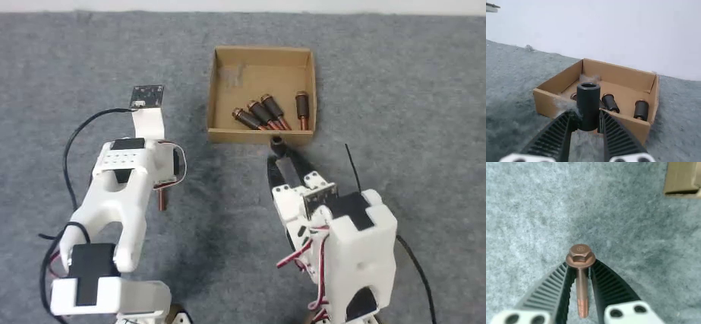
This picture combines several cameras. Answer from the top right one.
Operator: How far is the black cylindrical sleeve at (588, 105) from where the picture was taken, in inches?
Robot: About 4.4 inches from the camera.
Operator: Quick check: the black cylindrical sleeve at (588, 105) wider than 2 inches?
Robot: no
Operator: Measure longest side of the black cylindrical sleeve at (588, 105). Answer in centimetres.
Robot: I'd guess 3.8 centimetres.
